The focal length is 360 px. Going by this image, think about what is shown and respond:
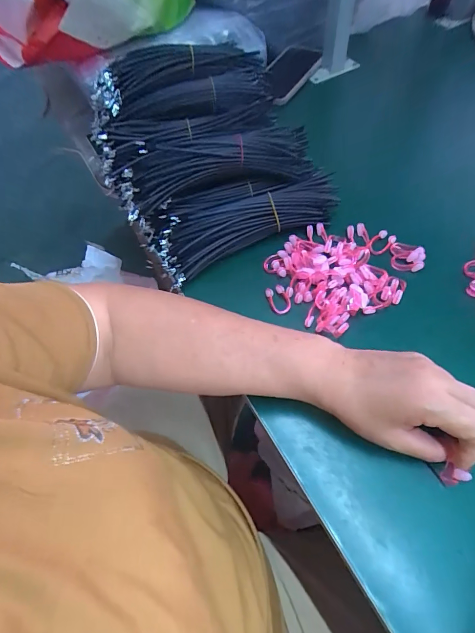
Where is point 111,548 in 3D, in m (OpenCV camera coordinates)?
(-0.072, 0.132, 0.208)

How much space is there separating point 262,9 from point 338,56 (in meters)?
0.166

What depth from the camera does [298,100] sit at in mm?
677

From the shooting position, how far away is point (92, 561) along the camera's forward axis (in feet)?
0.645

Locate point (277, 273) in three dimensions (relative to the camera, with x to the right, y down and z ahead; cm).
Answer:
(4.6, -5.0, 42.4)

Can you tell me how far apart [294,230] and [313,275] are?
0.079m

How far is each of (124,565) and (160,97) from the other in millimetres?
483

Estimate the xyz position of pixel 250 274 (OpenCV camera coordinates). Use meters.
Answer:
(0.017, -0.053, 0.455)

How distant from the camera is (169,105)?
0.460 metres

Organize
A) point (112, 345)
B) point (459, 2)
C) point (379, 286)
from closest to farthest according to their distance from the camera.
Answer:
point (112, 345), point (379, 286), point (459, 2)

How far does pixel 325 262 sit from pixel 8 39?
1.851 ft

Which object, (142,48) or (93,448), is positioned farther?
(142,48)

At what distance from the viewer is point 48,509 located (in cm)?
19.5

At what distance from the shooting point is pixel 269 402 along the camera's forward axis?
0.371 metres

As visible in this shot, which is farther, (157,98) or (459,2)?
(459,2)

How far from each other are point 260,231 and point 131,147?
18.1 centimetres

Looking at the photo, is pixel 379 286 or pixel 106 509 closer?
pixel 106 509

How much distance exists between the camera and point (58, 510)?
0.199 m

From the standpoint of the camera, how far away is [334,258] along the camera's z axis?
418 mm

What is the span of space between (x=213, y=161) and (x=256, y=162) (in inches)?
2.07

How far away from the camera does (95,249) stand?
77.7 centimetres

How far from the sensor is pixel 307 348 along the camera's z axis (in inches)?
12.37

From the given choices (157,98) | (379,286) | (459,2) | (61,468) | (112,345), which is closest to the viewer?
(61,468)
